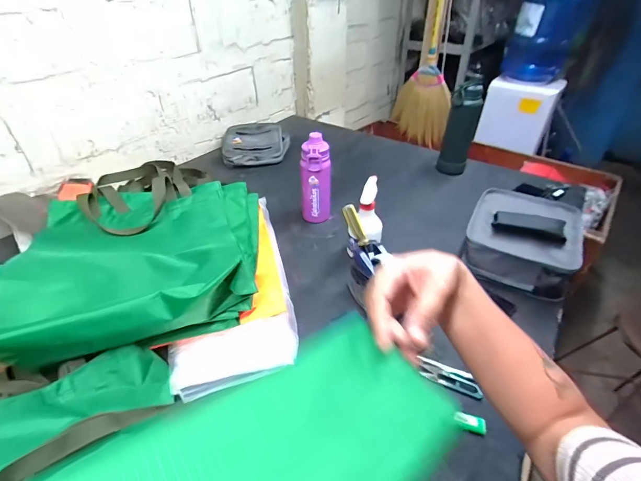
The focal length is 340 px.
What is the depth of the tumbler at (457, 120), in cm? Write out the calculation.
Edges: (474, 77), (451, 175)
Real size ≈ 33.1 cm
Apparent size = √((474 - 451)² + (175 - 77)²) = 101 px
Distance = focal length × real size / apparent size = 340 × 33.1 / 101 = 111.4 cm
